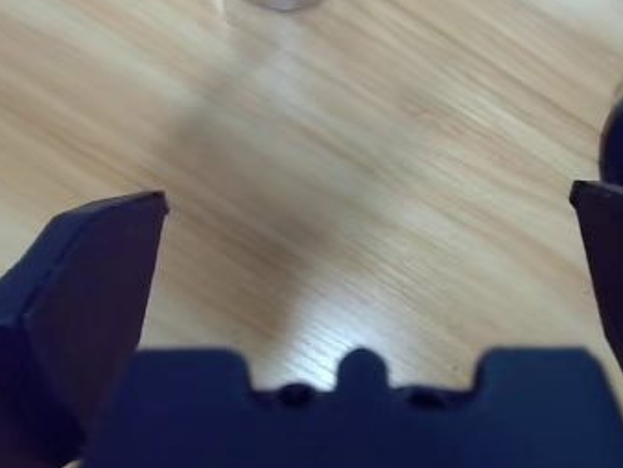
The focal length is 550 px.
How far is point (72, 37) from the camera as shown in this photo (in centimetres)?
26.7

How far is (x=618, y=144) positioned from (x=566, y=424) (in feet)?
0.880

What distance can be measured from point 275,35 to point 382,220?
0.348ft

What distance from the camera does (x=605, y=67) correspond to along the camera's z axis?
284 millimetres

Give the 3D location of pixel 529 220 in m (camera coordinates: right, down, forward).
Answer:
(0.113, -0.007, 0.275)

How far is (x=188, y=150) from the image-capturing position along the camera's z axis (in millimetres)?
267

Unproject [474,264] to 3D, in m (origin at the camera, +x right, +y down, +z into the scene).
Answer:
(0.083, 0.016, 0.272)

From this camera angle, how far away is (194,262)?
0.264 meters

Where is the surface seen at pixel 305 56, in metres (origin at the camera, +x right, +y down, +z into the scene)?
(-0.003, -0.089, 0.273)

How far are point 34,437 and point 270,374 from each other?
0.605 ft

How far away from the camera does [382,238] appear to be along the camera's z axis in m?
0.270

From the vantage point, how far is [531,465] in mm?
45

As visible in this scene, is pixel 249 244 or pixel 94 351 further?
pixel 249 244

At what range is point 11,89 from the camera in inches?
10.37

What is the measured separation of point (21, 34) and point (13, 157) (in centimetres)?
5.8

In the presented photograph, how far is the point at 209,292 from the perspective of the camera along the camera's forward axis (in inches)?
10.37

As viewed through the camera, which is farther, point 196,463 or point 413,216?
point 413,216

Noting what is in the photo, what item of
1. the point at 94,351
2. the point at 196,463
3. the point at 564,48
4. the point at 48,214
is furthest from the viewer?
the point at 564,48

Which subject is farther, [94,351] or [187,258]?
[187,258]

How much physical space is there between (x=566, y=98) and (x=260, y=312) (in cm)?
19.5

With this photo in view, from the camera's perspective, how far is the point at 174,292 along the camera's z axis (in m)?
0.262

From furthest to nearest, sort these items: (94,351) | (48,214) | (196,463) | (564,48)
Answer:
(564,48), (48,214), (94,351), (196,463)

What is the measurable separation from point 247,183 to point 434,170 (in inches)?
3.68
